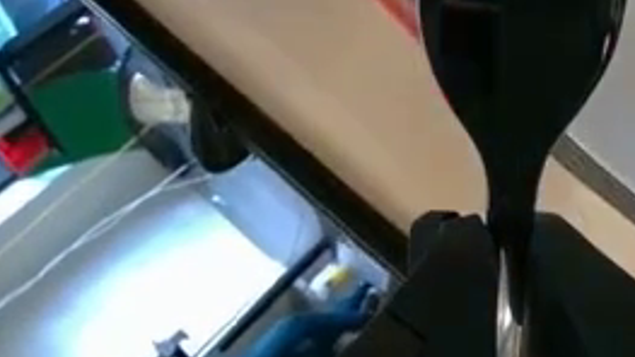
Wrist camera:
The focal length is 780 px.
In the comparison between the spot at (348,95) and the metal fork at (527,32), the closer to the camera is the metal fork at (527,32).
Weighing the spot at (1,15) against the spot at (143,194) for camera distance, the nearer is the spot at (1,15).
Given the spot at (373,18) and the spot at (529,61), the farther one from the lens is the spot at (373,18).
